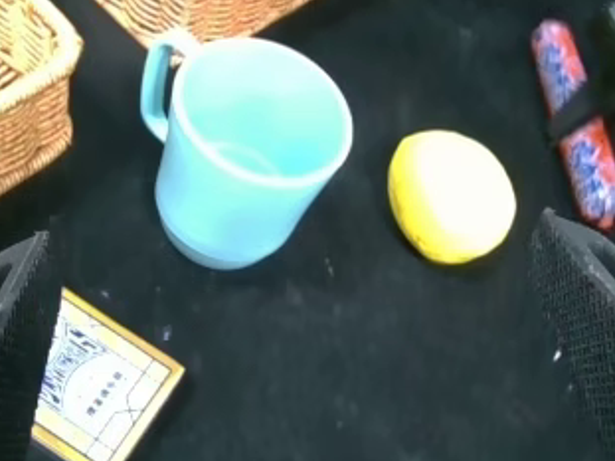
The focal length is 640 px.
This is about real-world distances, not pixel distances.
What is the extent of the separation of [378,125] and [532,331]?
0.159 metres

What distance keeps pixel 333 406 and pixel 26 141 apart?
198 millimetres

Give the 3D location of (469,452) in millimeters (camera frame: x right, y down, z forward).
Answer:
(81, 113, 327)

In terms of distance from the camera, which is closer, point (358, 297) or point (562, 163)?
point (358, 297)

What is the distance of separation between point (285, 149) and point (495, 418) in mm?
179

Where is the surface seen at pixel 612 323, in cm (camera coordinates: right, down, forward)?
(4.6, 1.4, 10.1)

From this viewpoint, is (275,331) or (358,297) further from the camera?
(358,297)

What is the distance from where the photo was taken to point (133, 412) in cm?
26.5

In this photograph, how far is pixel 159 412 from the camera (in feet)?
0.936

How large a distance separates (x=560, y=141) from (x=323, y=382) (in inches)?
10.05

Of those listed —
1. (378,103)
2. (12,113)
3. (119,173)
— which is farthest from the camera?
(378,103)

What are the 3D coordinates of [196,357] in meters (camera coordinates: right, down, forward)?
(-0.054, 0.062, 0.306)

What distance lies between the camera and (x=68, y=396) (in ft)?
0.848

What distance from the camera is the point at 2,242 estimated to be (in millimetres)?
301

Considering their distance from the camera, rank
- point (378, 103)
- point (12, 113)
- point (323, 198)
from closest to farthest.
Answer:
point (12, 113) < point (323, 198) < point (378, 103)

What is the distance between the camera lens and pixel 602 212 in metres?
0.426

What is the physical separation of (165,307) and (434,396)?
0.147 metres

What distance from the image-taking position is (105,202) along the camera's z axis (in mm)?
332

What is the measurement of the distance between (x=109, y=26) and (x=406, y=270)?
9.24 inches

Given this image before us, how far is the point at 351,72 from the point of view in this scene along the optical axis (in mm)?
445

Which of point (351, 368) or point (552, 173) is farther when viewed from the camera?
point (552, 173)

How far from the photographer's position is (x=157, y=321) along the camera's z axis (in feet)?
1.011

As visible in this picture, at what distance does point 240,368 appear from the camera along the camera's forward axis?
0.310 m
